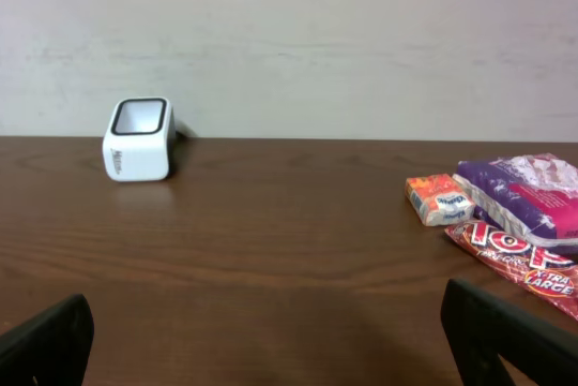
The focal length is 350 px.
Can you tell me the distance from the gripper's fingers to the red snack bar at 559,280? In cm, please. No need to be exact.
The red snack bar at 559,280 is located 33 centimetres from the end effector's fingertips.
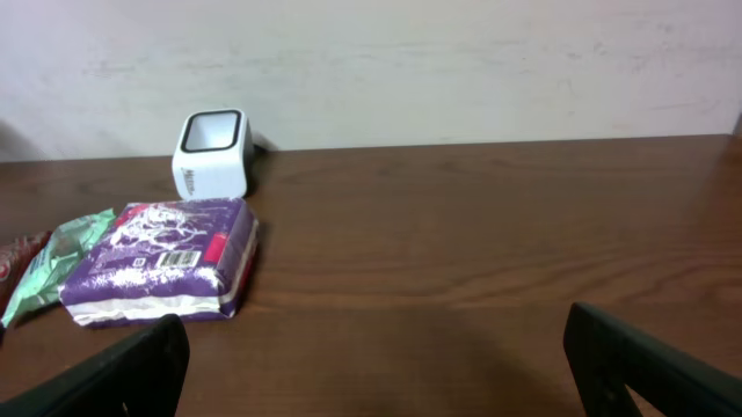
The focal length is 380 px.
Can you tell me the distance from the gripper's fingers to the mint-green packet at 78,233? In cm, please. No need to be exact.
The mint-green packet at 78,233 is located 40 centimetres from the end effector's fingertips.
